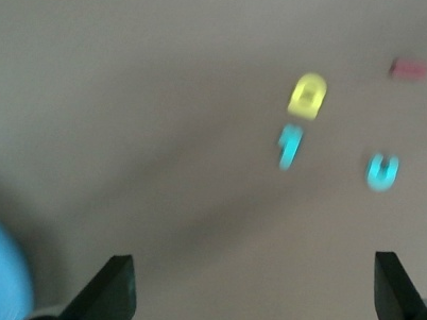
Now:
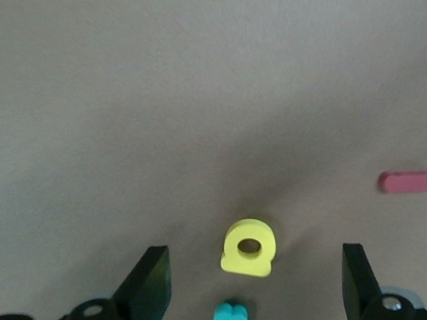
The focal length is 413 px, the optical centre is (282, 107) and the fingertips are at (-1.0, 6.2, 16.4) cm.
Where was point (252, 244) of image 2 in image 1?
[309, 93]
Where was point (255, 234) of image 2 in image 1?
[312, 89]
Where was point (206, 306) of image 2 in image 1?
[274, 133]
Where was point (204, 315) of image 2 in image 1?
[271, 139]
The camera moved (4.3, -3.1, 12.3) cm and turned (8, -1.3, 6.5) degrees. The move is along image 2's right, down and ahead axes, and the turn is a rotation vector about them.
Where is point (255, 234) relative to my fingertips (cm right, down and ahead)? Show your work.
Same point in image 1: (312, 89)
Lens distortion: small
With the camera's turn undone = (312, 89) rotated by (-8, 1.3, -6.5) degrees = (323, 143)
Shift in y = 143 - 234 = -91 px
Pixels from centre = 143 - 107 = 36 px
Depth = (focal length × move down - pixels from centre × move ahead) / shift = (413 × (-3.1) - 36 × 12.3) / (-91) = (-1280.3 - 442.8) / (-91) = -1723.1 / (-91) = 18.9 cm
Right of the camera = (x - centre x) × depth / focal length = (255 - 282) × 18.9 / 413 = -1.2 cm
Down from the camera = (y - centre y) × depth / focal length = (234 - 107) × 18.9 / 413 = 5.8 cm
From the fingertips = (right, down, depth) - fingertips = (-1.2, 5.8, 18.9) - (-1.0, 6.2, 16.4) = (-0.2, -0.4, 2.5) cm
Between the fingers? no
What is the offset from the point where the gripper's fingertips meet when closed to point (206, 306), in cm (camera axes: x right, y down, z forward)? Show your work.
Same point in image 1: (274, 133)
Lens distortion: small
With the camera's turn undone = (274, 133) rotated by (-8, 1.3, -6.5) degrees = (290, 192)
Shift in y = 192 - 306 = -114 px
Pixels from centre = 192 - 107 = 85 px
Depth = (focal length × move down - pixels from centre × move ahead) / shift = (413 × (-3.1) - 85 × 12.3) / (-114) = (-1280.3 - 1045.5) / (-114) = -2325.8 / (-114) = 20.4 cm
Right of the camera = (x - centre x) × depth / focal length = (206 - 282) × 20.4 / 413 = -3.8 cm
Down from the camera = (y - centre y) × depth / focal length = (306 - 107) × 20.4 / 413 = 9.8 cm
From the fingertips = (right, down, depth) - fingertips = (-3.8, 9.8, 20.4) - (-1.0, 6.2, 16.4) = (-2.8, 3.6, 4.0) cm
Between the fingers? no
